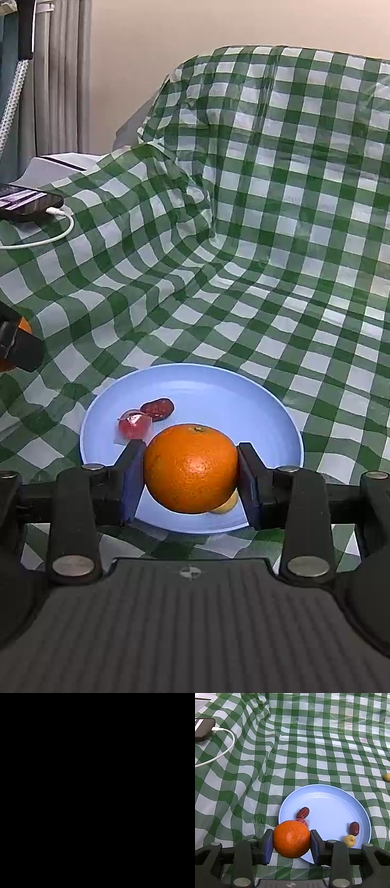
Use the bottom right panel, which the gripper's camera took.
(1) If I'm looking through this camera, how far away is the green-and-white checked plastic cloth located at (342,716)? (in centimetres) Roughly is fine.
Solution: approximately 60 cm
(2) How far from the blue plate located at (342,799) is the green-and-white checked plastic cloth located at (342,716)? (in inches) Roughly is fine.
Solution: approximately 15 in
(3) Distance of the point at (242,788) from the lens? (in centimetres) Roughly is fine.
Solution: approximately 31 cm
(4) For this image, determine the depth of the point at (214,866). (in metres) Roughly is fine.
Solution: approximately 0.07 m
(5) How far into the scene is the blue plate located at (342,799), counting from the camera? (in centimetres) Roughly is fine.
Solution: approximately 39 cm
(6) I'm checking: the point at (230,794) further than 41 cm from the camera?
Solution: no
